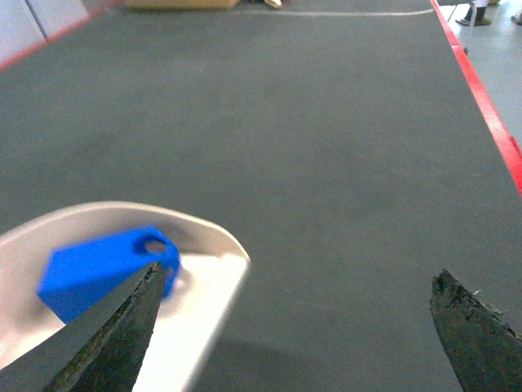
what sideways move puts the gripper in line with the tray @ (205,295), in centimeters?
5.8cm to the left
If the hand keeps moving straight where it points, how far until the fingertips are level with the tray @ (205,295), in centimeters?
Roughly 10.4cm
